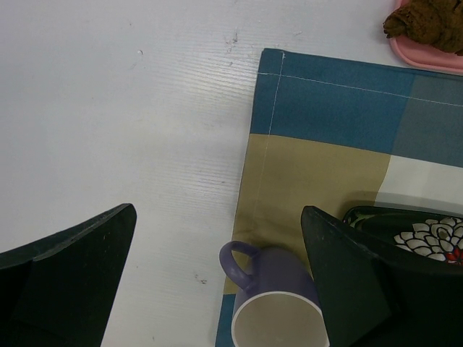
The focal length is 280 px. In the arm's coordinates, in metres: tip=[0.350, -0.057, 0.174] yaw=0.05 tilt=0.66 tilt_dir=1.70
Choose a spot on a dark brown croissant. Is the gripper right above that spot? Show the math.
Dark brown croissant: pixel (430, 22)
Going straight down, the gripper lands at: (233, 160)
Offset right in the picture ≈ 0.156 m
Offset up in the picture ≈ 0.119 m
Picture right, in the arm's axes = (cos(yaw), sin(yaw)) = (cos(0.05), sin(0.05)) = (0.999, 0.050)
Picture up, in the arm's axes = (-sin(yaw), cos(yaw)) = (-0.050, 0.999)
Move = offset right × picture right + offset up × picture up = 0.156 × (0.999, 0.050) + 0.119 × (-0.050, 0.999) = (0.150, 0.127) m
Target = tip + move = (0.350, -0.057) + (0.150, 0.127) = (0.500, 0.070) m
Distance to move = √(0.150² + 0.127²) = 0.197 m
Lined up (within 0.02 m)? 0.197 ≥ 0.02, so no
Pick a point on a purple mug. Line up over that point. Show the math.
Purple mug: pixel (277, 312)
Going straight down, the gripper lands at: (233, 160)
Offset right in the picture ≈ 0.047 m
Offset up in the picture ≈ -0.142 m
Picture right, in the arm's axes = (cos(yaw), sin(yaw)) = (cos(0.05), sin(0.05)) = (0.999, 0.050)
Picture up, in the arm's axes = (-sin(yaw), cos(yaw)) = (-0.050, 0.999)
Move = offset right × picture right + offset up × picture up = 0.047 × (0.999, 0.050) + (-0.142) × (-0.050, 0.999) = (0.054, -0.140) m
Target = tip + move = (0.350, -0.057) + (0.054, -0.140) = (0.404, -0.197) m
Distance to move = √(0.054² + (-0.140)²) = 0.150 m
Lined up already (within 0.02 m)? 0.150 ≥ 0.02, so no
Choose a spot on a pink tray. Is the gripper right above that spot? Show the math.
Pink tray: pixel (420, 56)
Going straight down, the gripper lands at: (233, 160)
Offset right in the picture ≈ 0.170 m
Offset up in the picture ≈ 0.101 m
Picture right, in the arm's axes = (cos(yaw), sin(yaw)) = (cos(0.05), sin(0.05)) = (0.999, 0.050)
Picture up, in the arm's axes = (-sin(yaw), cos(yaw)) = (-0.050, 0.999)
Move = offset right × picture right + offset up × picture up = 0.170 × (0.999, 0.050) + 0.101 × (-0.050, 0.999) = (0.165, 0.109) m
Target = tip + move = (0.350, -0.057) + (0.165, 0.109) = (0.515, 0.052) m
Distance to move = √(0.165² + 0.109²) = 0.198 m
Lined up (within 0.02 m)? 0.198 ≥ 0.02, so no
